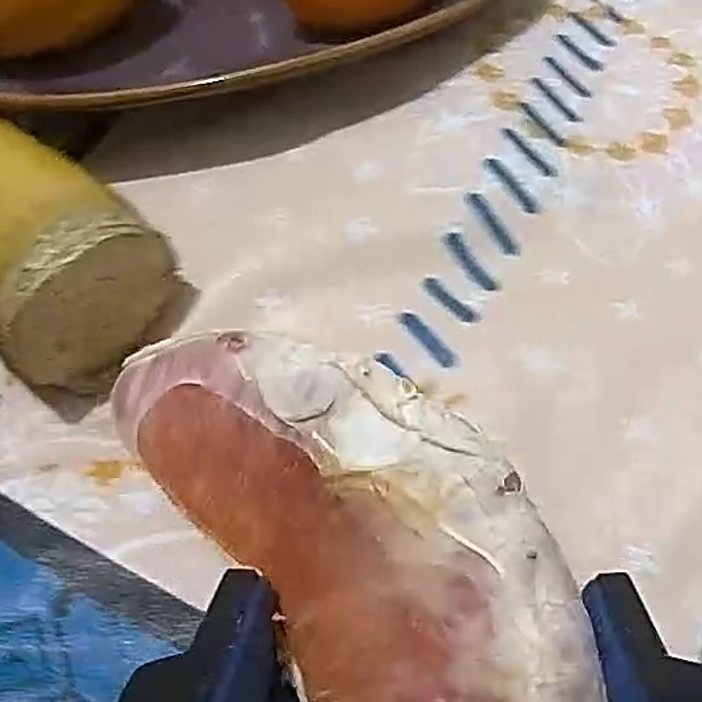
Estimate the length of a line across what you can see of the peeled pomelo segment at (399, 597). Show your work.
Actual size ≈ 4.0 cm
Edge pixels: (283, 651), (547, 529)
Size in pixels = √((547 - 283)² + (651 - 529)²) = 291 px
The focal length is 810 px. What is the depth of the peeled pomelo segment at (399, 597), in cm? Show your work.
Depth = focal length · actual size / size in pixels = 810 · 4.0 / 291 = 11.1 cm
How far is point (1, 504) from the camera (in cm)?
13.0
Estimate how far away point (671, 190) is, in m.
0.158
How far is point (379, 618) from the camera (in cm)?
10.3
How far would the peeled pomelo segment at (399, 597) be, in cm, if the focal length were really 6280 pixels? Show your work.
Depth = focal length · actual size / size in pixels = 6280 · 4.0 / 291 = 86.3 cm
